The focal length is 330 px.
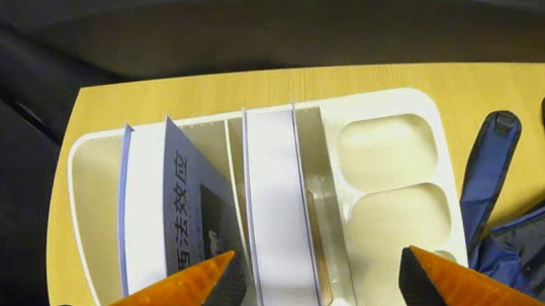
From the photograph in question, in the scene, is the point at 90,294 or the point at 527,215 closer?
the point at 527,215

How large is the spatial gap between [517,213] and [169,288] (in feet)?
1.346

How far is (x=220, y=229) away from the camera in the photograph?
0.258 meters

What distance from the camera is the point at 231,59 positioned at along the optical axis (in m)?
0.459

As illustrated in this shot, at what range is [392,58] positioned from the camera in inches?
17.31

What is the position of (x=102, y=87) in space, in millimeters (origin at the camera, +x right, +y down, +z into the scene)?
(-314, -123, 514)

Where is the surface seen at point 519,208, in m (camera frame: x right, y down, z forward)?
(0.316, 0.094, 0.324)

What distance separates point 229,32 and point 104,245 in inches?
13.08

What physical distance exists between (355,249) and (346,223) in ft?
0.076

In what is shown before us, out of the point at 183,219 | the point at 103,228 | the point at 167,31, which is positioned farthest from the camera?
the point at 167,31

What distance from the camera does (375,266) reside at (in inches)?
8.28

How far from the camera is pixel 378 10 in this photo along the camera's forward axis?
1.139 feet

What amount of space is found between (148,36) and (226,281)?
40.0 cm

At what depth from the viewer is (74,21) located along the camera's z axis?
0.362m

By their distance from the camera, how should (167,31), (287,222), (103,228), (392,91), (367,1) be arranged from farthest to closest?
(167,31), (367,1), (103,228), (392,91), (287,222)

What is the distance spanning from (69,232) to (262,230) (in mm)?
403

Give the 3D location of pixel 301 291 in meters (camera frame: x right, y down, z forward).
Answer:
(0.011, 0.074, 0.138)

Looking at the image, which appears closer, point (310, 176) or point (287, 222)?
point (287, 222)

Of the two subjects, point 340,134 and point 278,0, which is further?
point 278,0

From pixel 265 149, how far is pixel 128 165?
0.087 metres

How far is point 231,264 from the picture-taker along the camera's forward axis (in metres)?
0.147

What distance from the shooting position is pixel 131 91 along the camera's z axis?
1.642 ft

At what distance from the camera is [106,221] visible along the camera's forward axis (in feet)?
0.960
